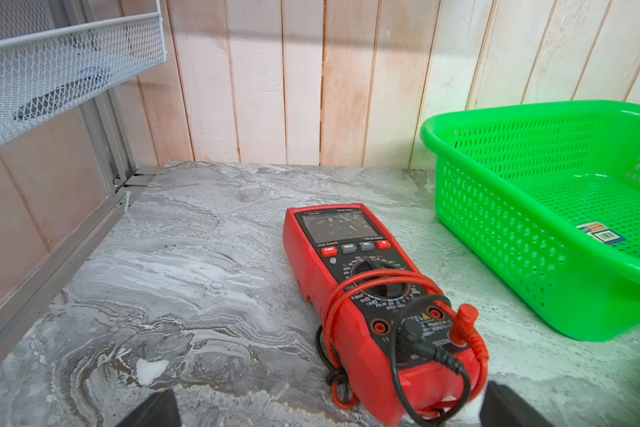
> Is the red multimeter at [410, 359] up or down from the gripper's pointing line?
down
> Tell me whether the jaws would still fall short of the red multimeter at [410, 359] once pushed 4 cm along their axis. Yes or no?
yes
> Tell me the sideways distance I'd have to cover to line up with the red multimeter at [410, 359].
4.2 cm to the right
